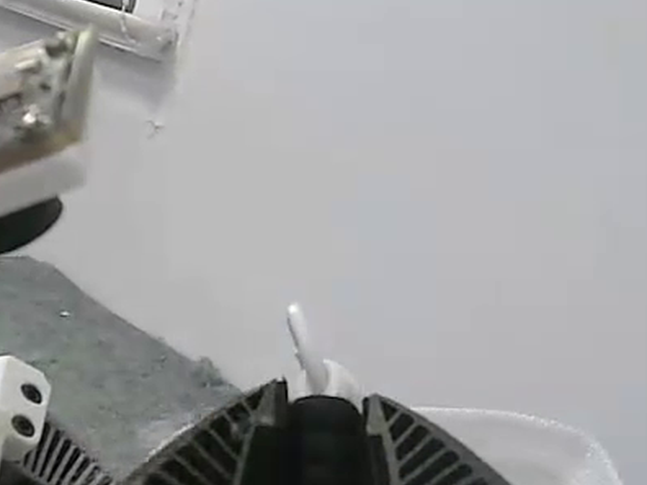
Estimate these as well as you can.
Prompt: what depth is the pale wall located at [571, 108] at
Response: around 46.7 cm

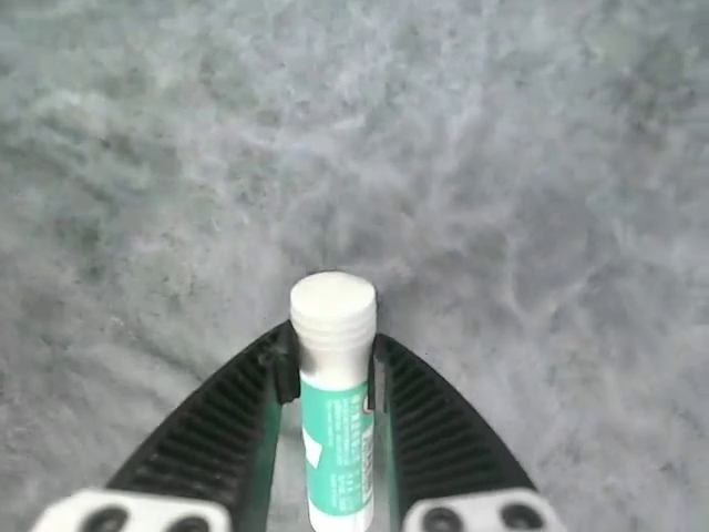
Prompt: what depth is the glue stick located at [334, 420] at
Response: around 12.6 cm

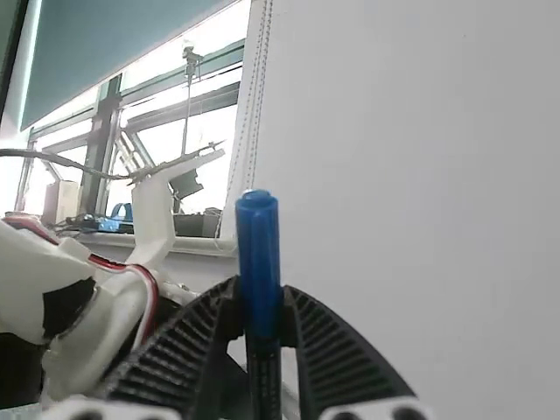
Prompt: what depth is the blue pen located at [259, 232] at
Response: around 11.5 cm

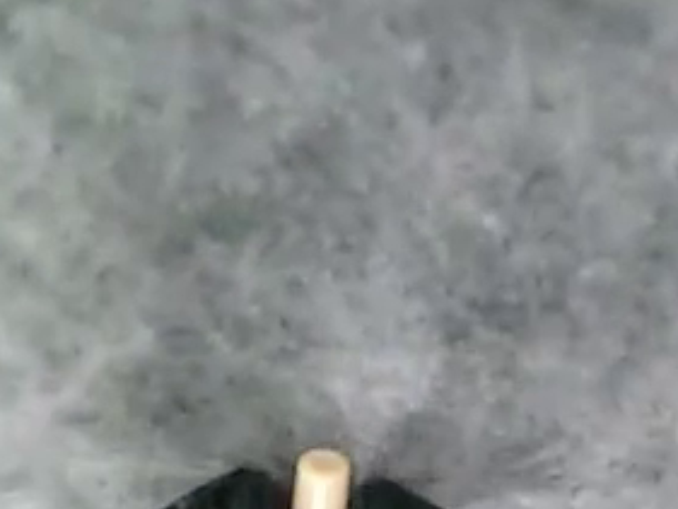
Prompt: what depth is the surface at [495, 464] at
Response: around 11.6 cm

